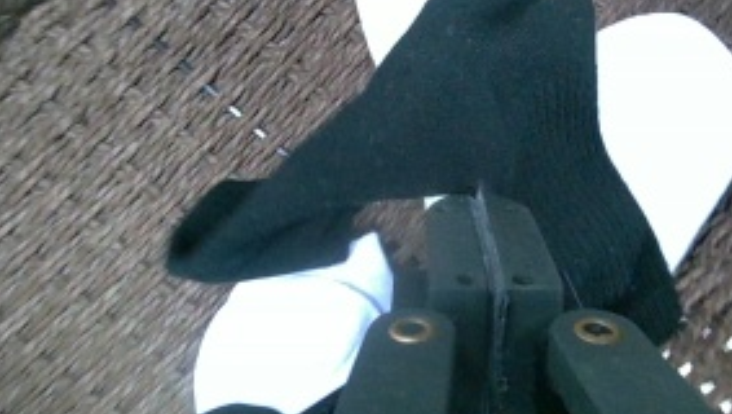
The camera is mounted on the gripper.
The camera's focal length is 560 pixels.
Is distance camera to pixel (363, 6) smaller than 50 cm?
yes

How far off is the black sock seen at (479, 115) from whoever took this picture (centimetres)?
17.5 cm

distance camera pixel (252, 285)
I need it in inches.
8.9 in

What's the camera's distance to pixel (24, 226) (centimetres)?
22.8 cm

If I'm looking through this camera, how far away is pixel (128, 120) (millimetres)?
224 mm

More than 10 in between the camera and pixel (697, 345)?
no

